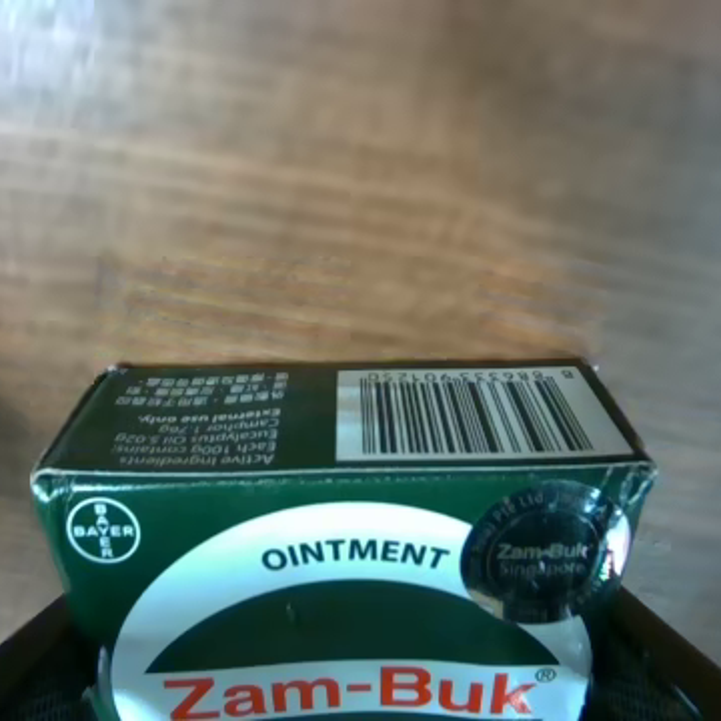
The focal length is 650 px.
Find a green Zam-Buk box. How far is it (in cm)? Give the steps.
Location: (339, 529)
Edge pixels: (49, 539), (629, 539)
Apparent span = 629 - 49 = 580 px
Physical span: about 6.2 cm
Distance from the camera = focal length * physical span / apparent span = 650 * 6.2 / 580 = 6.9 cm
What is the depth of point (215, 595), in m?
0.071
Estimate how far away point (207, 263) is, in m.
0.084
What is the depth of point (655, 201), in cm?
7.9
